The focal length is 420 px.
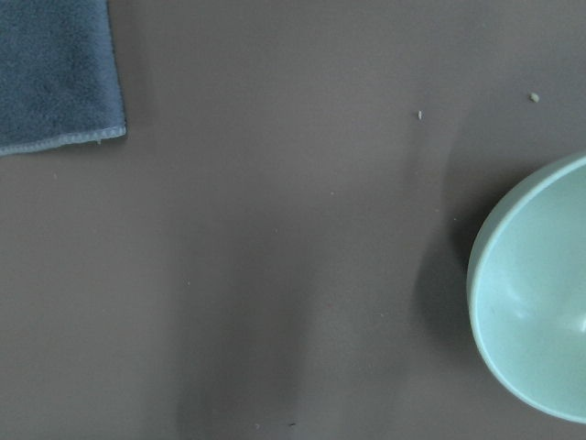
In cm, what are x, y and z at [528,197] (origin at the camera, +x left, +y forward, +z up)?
(-9.6, 17.2, 0.9)

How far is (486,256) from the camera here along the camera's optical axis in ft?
0.590

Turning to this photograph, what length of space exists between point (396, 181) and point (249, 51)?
0.104 metres

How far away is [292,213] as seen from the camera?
9.60 inches

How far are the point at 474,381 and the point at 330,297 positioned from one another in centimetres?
10.5

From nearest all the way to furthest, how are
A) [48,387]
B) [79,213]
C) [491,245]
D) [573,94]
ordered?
[491,245] → [573,94] → [79,213] → [48,387]

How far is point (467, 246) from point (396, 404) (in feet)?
0.377

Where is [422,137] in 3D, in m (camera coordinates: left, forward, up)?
(-0.068, 0.224, 0.043)

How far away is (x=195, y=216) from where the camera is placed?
251mm

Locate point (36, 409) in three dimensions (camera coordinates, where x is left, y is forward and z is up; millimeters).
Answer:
(188, 306, -139)

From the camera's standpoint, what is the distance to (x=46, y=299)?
0.913ft

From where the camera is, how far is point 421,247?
0.792ft

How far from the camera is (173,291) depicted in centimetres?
26.7

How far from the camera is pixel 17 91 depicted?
0.230 m

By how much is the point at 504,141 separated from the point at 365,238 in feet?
0.290

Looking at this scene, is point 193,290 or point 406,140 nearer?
point 406,140

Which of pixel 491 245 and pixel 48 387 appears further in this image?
pixel 48 387

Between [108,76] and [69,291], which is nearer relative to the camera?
[108,76]

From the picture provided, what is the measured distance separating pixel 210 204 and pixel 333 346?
117 mm

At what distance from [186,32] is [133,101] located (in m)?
0.048

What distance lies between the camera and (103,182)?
25.0cm

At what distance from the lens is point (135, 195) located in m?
0.251

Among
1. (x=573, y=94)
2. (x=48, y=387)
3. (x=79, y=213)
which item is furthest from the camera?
(x=48, y=387)
